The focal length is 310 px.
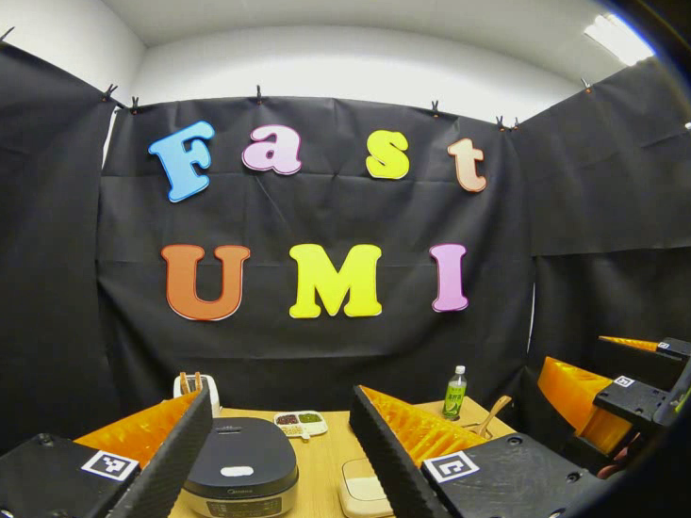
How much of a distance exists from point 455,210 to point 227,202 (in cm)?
89.1

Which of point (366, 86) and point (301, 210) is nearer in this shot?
point (301, 210)

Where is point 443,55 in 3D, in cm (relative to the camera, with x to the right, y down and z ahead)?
(77.6, -159.4, 156.2)

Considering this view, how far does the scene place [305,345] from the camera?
3.251 feet

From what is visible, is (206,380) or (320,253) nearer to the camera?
(206,380)

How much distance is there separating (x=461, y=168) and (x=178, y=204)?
116.5 cm

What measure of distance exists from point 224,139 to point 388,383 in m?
1.23

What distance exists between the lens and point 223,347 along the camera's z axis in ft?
3.02

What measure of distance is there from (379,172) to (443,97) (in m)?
0.87

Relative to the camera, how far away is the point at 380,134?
3.794ft

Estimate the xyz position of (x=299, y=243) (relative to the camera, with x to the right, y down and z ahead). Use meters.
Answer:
(-0.160, -0.062, 1.036)

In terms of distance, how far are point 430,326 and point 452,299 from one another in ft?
0.48

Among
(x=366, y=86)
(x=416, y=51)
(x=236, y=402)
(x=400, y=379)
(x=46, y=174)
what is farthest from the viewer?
(x=416, y=51)

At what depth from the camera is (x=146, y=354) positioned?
85.3 cm

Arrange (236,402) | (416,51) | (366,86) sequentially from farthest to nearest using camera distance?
(416,51) → (366,86) → (236,402)

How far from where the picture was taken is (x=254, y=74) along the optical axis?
1.25 meters

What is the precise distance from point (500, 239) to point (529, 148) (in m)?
0.61

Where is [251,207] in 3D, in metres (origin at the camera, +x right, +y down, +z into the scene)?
(-0.331, -0.210, 1.016)

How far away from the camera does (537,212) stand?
45.30 inches

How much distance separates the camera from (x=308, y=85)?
1.28 m

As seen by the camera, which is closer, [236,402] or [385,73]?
[236,402]

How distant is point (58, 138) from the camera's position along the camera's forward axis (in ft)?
1.82

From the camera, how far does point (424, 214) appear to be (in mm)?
1146
